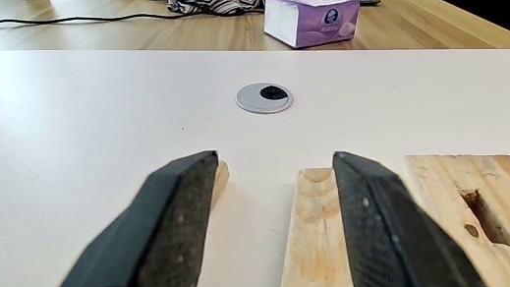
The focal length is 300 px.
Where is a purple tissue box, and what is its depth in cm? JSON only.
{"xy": [306, 18], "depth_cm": 44.6}
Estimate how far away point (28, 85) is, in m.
0.31
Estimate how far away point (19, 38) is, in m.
0.44
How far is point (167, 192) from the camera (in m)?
0.07
